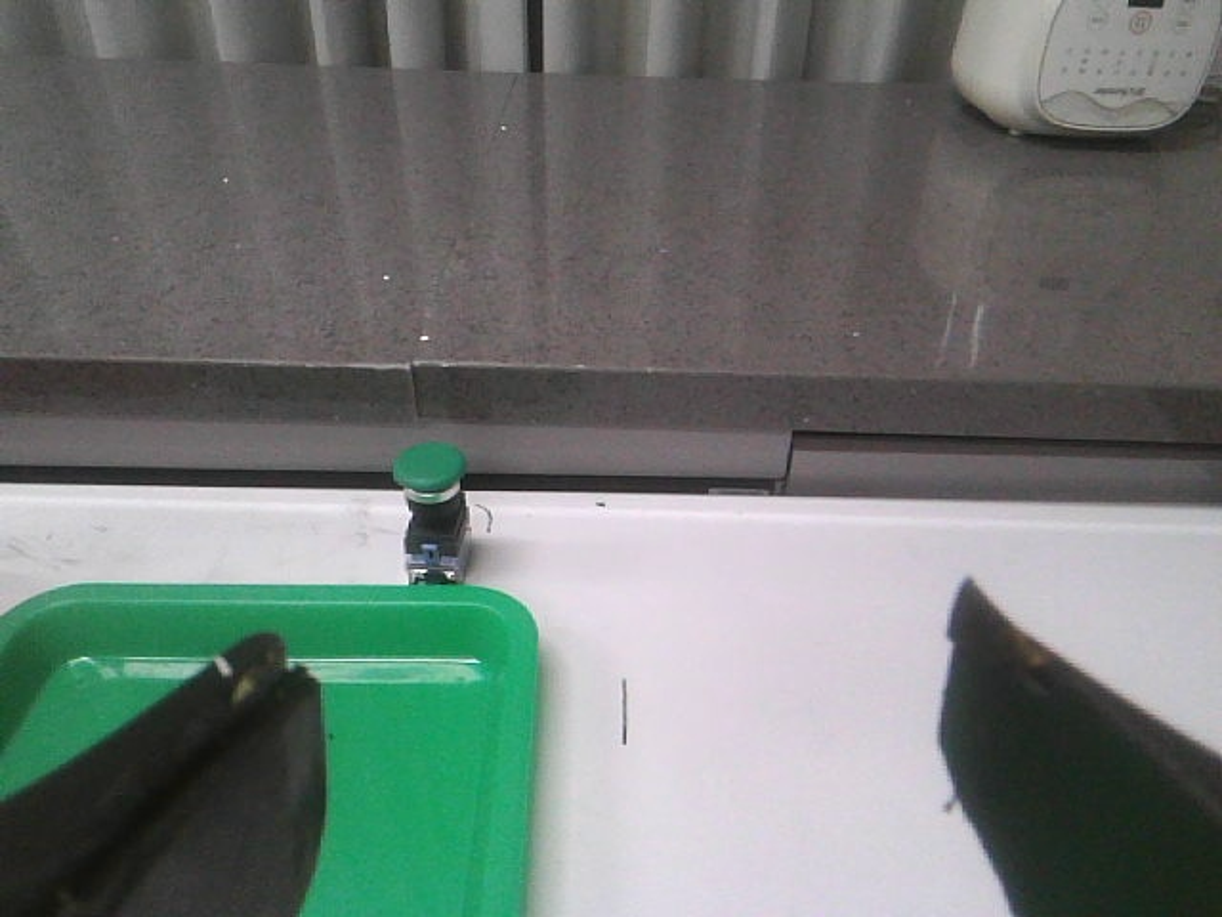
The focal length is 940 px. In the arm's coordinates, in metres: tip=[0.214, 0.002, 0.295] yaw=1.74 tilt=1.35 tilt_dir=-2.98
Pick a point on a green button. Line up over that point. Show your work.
Green button: pixel (430, 467)
Going straight down, the gripper lands: below the picture
Error right in the picture ~ -0.098 m
Error up in the picture ~ 0.319 m
Picture right, in the arm's axes = (cos(yaw), sin(yaw)) = (cos(1.74), sin(1.74)) = (-0.168, 0.986)
Picture up, in the arm's axes = (-sin(yaw), cos(yaw)) = (-0.986, -0.168)
Move = error right * picture right + error up * picture up = -0.098 * (-0.168, 0.986) + 0.319 * (-0.986, -0.168) = (-0.298, -0.150) m
Target = tip + move = (0.214, 0.002) + (-0.298, -0.150) = (-0.084, -0.148) m
Length of the move = sqrt((-0.298)**2 + (-0.150)**2) = 0.334 m
Lined up before moving (within 0.02 m)? 0.334 >= 0.02, so no
